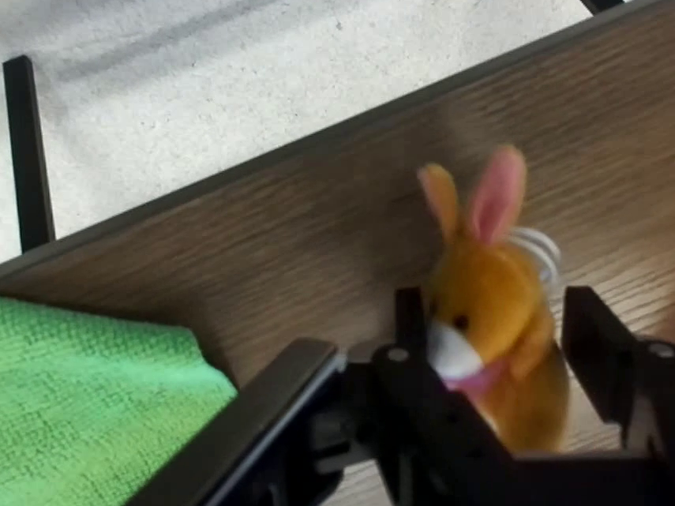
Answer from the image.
closer one? the point at 531,399 / the point at 245,63 The point at 531,399
closer one? the point at 370,412 / the point at 669,32 The point at 370,412
closer one? the point at 599,389 / the point at 601,221 The point at 599,389
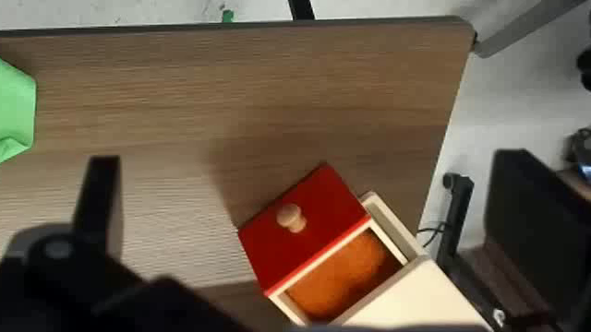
closer one? the point at 466,7 / the point at 51,270 The point at 51,270
closer one? the point at 33,165 / the point at 460,213 The point at 33,165
closer one? the point at 508,3 / the point at 46,150 The point at 46,150
